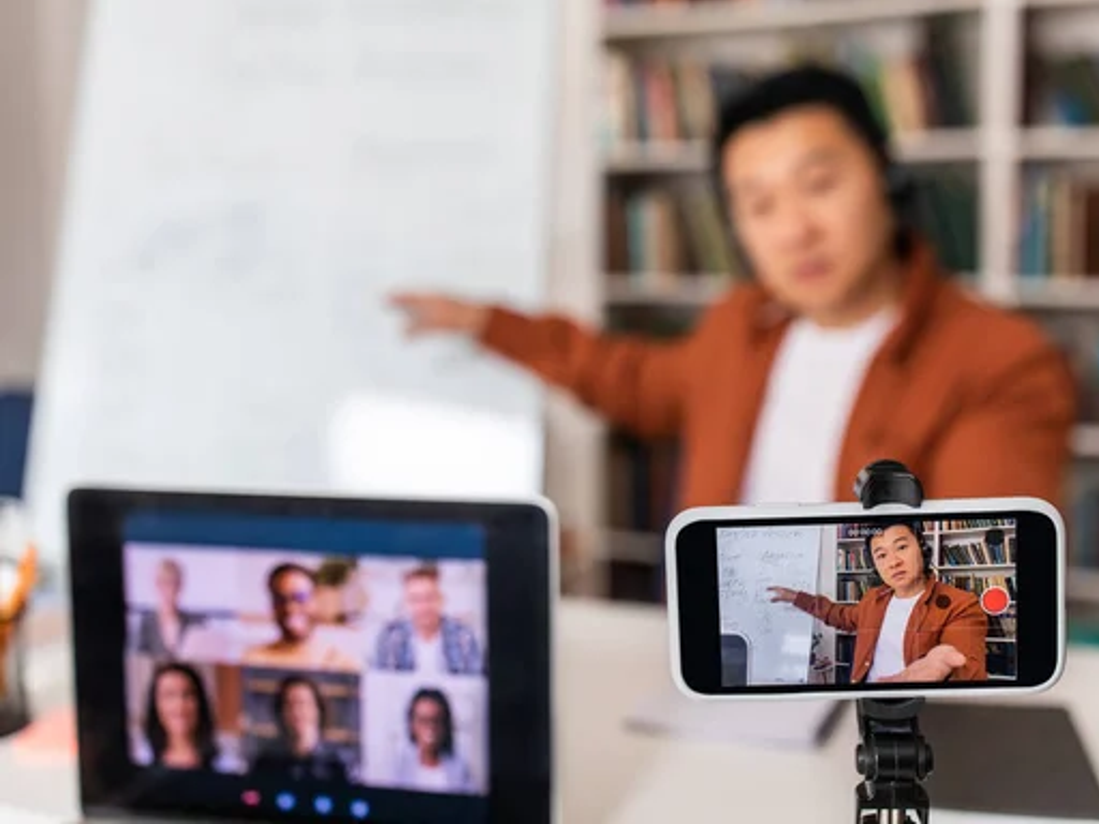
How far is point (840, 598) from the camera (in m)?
0.597
